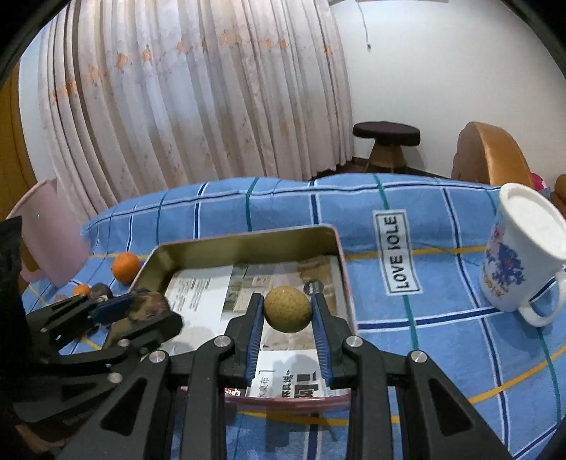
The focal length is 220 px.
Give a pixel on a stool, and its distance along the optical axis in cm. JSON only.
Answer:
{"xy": [386, 136], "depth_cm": 145.9}

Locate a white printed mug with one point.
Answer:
(520, 251)

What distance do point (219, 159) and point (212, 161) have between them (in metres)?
0.068

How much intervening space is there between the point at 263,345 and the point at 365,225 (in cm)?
15.0

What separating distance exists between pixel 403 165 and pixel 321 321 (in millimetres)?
2038

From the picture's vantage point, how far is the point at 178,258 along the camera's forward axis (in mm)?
234

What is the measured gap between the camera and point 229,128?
1.154 m

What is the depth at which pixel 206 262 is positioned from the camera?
0.237 m

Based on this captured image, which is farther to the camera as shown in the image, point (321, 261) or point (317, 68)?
point (317, 68)

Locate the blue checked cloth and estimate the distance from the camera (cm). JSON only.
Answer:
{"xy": [425, 336], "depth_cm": 13.9}

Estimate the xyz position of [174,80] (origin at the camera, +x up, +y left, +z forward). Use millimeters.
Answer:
(856, 581, 785)

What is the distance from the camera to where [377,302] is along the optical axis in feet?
0.581

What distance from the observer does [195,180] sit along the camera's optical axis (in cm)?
115.8

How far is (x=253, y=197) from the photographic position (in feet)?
0.814

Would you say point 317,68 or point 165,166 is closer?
point 165,166

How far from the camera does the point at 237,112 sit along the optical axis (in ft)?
3.566

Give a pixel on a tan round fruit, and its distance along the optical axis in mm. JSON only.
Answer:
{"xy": [287, 309], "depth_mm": 107}

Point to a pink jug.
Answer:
[46, 234]

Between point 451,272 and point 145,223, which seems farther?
point 145,223

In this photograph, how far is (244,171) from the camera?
1.324m

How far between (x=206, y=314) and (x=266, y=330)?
2.53 inches

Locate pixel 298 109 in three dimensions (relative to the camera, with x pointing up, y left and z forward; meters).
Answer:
(1.060, -0.102, 1.474)
